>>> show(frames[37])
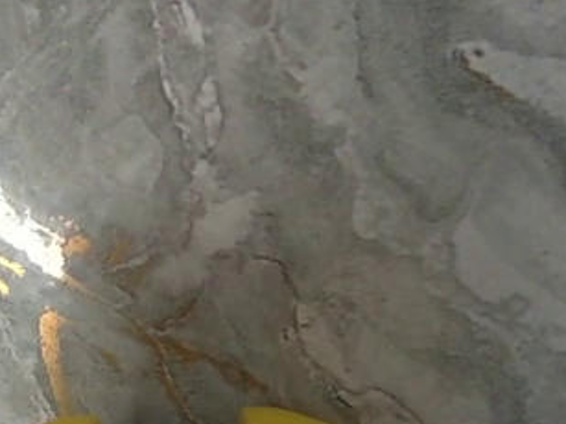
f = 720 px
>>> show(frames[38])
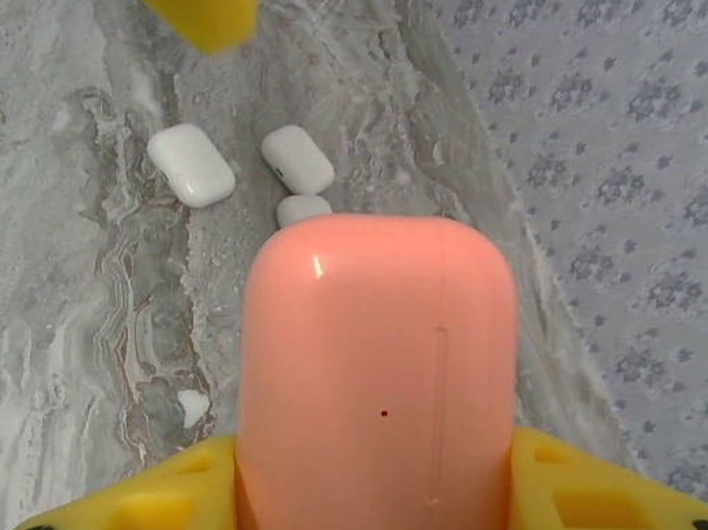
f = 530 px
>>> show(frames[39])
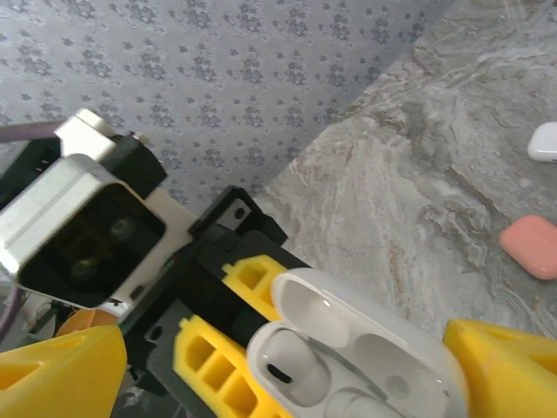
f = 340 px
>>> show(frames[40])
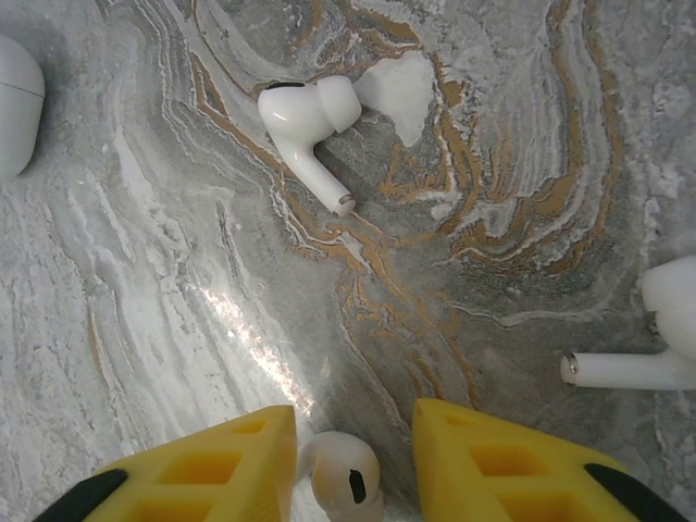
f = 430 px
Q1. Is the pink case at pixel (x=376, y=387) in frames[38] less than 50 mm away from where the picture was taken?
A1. no

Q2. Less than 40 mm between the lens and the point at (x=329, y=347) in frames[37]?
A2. no

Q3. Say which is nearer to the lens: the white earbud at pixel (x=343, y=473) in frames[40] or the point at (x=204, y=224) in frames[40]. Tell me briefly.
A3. Looks like the white earbud at pixel (x=343, y=473) in frames[40].

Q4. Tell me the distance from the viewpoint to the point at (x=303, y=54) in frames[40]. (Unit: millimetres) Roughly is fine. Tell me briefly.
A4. Its depth is about 105 mm.

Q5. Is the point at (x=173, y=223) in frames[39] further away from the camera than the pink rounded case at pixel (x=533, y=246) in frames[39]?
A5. no

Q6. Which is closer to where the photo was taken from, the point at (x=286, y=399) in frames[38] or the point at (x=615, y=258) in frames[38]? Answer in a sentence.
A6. The point at (x=286, y=399) in frames[38] is closer to the camera.

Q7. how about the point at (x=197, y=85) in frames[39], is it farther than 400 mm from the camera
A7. yes

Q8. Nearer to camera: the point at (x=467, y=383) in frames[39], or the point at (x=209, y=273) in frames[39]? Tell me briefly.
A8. I'd say the point at (x=467, y=383) in frames[39].

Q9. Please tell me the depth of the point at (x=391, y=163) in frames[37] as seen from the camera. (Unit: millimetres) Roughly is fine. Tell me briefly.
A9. I'd estimate 84 mm.

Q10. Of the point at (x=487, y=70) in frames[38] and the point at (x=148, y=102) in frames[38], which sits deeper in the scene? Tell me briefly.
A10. The point at (x=487, y=70) in frames[38] sits farther back.

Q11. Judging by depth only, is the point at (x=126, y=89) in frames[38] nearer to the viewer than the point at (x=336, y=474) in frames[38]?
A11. no

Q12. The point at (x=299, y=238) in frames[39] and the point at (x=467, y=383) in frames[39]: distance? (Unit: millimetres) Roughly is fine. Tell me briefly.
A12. Estimated: 466 mm.

